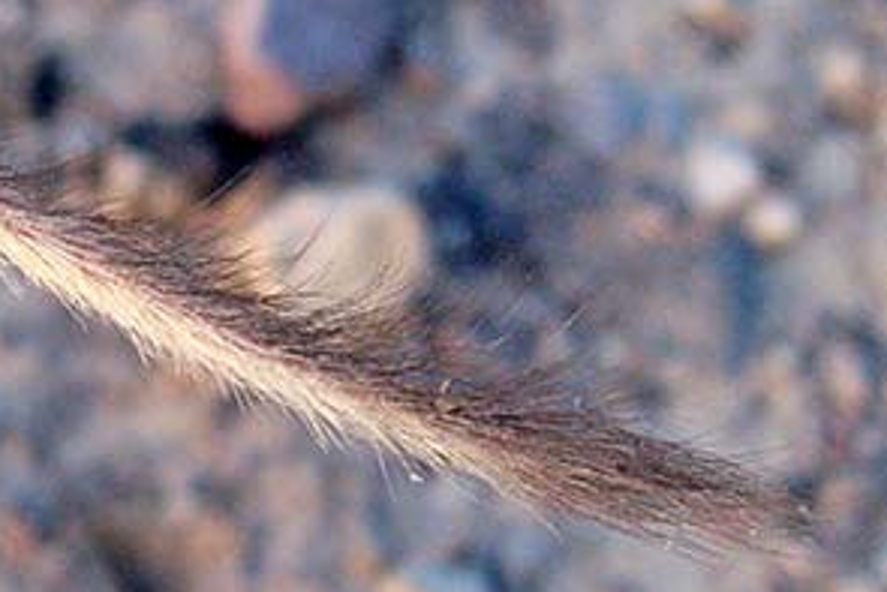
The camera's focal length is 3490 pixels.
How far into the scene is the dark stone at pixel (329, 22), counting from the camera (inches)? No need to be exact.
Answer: 9 inches
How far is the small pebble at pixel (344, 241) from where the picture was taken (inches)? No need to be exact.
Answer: 8 inches
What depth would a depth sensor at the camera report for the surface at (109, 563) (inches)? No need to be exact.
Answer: 8 inches
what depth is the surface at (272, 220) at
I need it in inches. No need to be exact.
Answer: 8 inches
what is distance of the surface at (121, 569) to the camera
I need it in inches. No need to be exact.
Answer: 8 inches
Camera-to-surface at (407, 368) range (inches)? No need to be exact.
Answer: 6 inches
